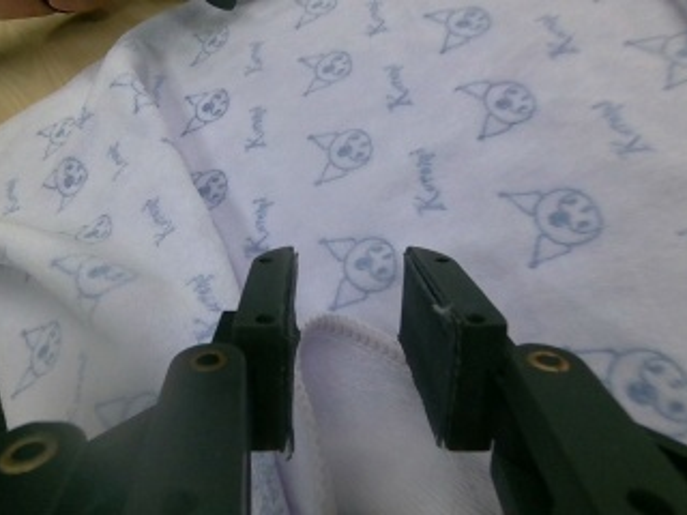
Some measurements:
(1) the cloth @ (x=359, y=363) further than 67 mm from cam
Reply YES or NO.
Solution: YES
(2) Compute the depth of the surface at (x=323, y=387) in camera coordinates. I need it in mm.
Solution: 126
(3) Give the depth of the surface at (x=295, y=462) relative to the camera. I need it in mm.
Solution: 106
(4) What's the depth of the surface at (x=267, y=245) in this frame in mm?
Solution: 170
(5) Need to know the nearer one: the surface at (x=138, y=359) or the surface at (x=129, y=89).
Solution: surface at (x=138, y=359)
